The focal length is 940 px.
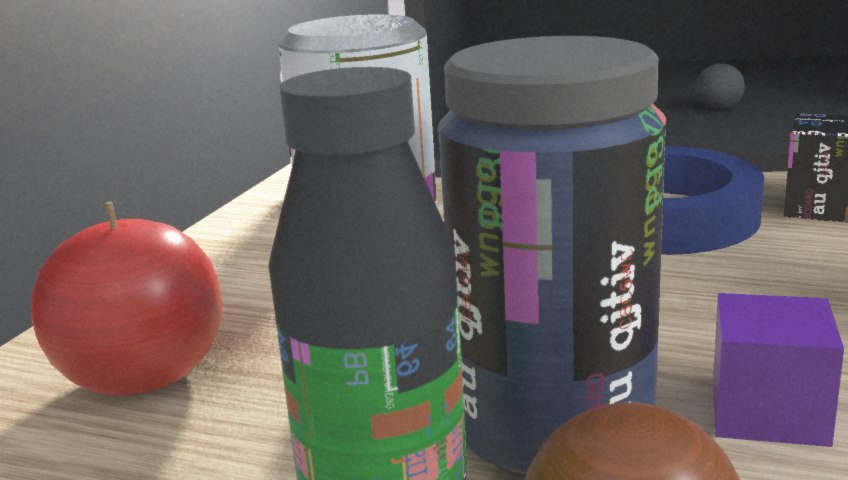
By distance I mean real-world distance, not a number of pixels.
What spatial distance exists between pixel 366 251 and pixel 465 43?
61.2cm

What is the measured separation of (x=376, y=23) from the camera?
0.333 m

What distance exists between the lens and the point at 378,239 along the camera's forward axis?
20.8cm

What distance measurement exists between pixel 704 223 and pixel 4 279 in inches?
20.46

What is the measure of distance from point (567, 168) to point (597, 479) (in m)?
0.083

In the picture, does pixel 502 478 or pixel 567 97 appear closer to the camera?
pixel 567 97

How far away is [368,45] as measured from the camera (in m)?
0.312

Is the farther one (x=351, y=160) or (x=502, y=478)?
(x=502, y=478)

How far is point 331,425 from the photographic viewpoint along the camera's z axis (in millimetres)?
223

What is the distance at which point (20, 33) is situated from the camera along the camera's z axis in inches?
27.65

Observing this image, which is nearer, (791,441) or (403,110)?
(403,110)

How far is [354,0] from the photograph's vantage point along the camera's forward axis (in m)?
1.232

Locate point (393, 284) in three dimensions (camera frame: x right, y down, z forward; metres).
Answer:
(-0.007, 0.010, 0.209)

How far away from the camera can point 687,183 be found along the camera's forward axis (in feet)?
1.749

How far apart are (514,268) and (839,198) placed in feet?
0.933

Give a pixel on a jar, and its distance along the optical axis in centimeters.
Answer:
(552, 232), 26.1 centimeters

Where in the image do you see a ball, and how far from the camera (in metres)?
[720,87], 0.638 metres

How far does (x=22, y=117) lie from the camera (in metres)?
0.711

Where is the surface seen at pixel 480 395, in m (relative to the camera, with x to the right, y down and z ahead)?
(0.018, 0.049, 0.294)
